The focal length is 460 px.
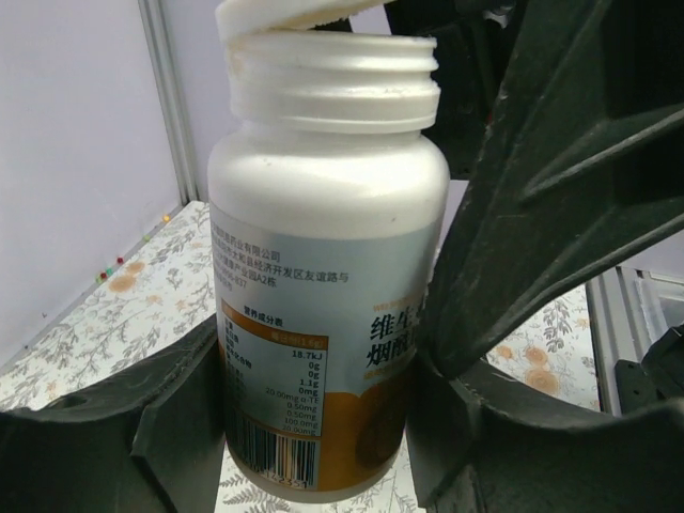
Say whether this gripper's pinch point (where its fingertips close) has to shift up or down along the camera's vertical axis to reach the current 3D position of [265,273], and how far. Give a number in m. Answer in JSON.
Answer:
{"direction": "up", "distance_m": 0.017}

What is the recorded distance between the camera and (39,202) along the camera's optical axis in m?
0.587

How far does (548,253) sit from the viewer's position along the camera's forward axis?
0.095m

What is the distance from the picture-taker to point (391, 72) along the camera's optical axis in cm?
7.5

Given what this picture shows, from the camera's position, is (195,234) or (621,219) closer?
(621,219)

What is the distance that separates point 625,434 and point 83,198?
2.457 feet

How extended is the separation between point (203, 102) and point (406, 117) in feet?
2.617

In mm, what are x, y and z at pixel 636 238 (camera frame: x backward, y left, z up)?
(-100, -63, 4)

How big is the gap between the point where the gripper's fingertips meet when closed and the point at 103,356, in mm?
541

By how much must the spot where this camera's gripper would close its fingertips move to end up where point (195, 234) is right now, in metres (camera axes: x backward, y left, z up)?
(-0.656, 0.253, 0.059)

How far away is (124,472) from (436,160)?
0.073 m

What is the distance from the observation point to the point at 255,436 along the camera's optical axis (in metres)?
0.104

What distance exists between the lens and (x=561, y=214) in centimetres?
9.4

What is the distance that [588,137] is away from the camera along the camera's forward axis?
92 mm

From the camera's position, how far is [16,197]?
55.4cm

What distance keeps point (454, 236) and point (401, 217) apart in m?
0.011

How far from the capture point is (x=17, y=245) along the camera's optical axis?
56.9cm

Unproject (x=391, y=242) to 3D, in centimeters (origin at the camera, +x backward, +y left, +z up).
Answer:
(-8.3, -0.9, 0.3)

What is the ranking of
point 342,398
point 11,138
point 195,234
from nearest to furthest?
point 342,398, point 11,138, point 195,234

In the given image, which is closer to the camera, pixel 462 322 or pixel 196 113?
pixel 462 322

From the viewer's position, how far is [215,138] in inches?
32.71

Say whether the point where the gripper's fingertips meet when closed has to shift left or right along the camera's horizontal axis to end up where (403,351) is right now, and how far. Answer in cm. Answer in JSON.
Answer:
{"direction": "right", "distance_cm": 2.2}

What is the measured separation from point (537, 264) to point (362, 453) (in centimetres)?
5.7

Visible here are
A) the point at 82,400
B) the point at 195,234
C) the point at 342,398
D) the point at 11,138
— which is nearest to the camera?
the point at 82,400

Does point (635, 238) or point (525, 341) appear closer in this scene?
point (635, 238)

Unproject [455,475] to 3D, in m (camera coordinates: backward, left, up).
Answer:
(-0.083, -0.021, -0.040)
